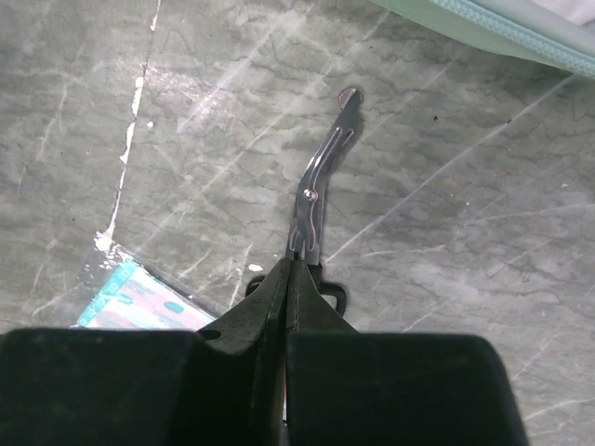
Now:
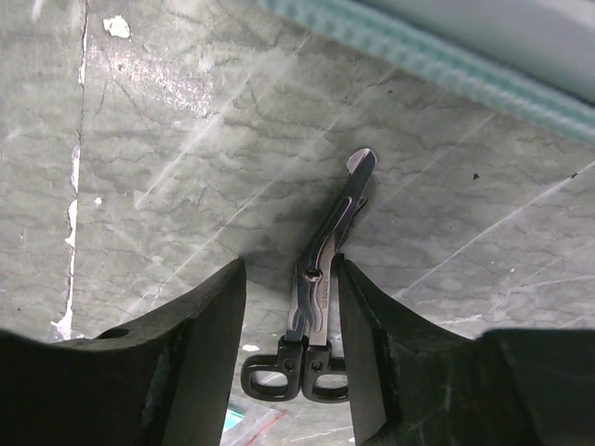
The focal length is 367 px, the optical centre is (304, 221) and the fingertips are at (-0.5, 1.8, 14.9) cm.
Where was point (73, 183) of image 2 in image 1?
[134, 108]
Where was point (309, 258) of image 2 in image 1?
[307, 179]
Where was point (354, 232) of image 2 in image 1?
[343, 162]
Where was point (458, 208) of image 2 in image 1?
[423, 145]
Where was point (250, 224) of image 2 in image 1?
[263, 150]
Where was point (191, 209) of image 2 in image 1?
[219, 135]
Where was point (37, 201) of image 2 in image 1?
[105, 122]
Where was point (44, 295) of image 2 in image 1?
[95, 207]
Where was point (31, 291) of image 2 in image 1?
[85, 203]
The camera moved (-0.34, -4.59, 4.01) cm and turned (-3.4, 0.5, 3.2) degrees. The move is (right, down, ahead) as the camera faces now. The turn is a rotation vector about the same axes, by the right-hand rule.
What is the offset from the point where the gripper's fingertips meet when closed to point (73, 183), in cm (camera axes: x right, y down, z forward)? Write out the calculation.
Match in image 1: (134, 108)
Lens distortion: small
Without the rotation = (134, 108) rotated by (3.4, -0.5, -3.2) degrees = (120, 93)
Disparity in y = 93 - 183 = -90 px
Pixels from centre = 93 - 221 = -128 px
Depth = (focal length × move down - pixels from centre × move ahead) / disparity = (367 × (-4.59) - (-128) × 4.01) / (-90) = (-1684.53 - (-513.28)) / (-90) = -1171.25 / (-90) = 13.0 cm
Right of the camera = (x - centre x) × depth / focal length = (73 - 304) × 13.0 / 367 = -8.2 cm
Down from the camera = (y - centre y) × depth / focal length = (183 - 221) × 13.0 / 367 = -1.3 cm
Offset = (right, down, depth) - fingertips = (-8.2, -1.3, 13.0) - (-0.5, 1.8, 14.9) = (-7.7, -3.1, -1.9) cm
Between the fingers? no
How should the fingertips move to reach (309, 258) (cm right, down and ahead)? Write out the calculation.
Match in image 1: (307, 179)
Lens distortion: small
Without the rotation = (307, 179) rotated by (3.4, -0.5, -3.2) degrees = (301, 157)
Disparity in y = 157 - 258 = -101 px
Pixels from centre = 157 - 221 = -64 px
Depth = (focal length × move down - pixels from centre × move ahead) / disparity = (367 × (-4.59) - (-64) × 4.01) / (-101) = (-1684.53 - (-256.64)) / (-101) = -1427.89 / (-101) = 14.1 cm
Right of the camera = (x - centre x) × depth / focal length = (309 - 304) × 14.1 / 367 = 0.2 cm
Down from the camera = (y - centre y) × depth / focal length = (258 - 221) × 14.1 / 367 = 1.4 cm
Offset = (right, down, depth) - fingertips = (0.2, 1.4, 14.1) - (-0.5, 1.8, 14.9) = (0.7, -0.4, -0.8) cm
Between the fingers? yes
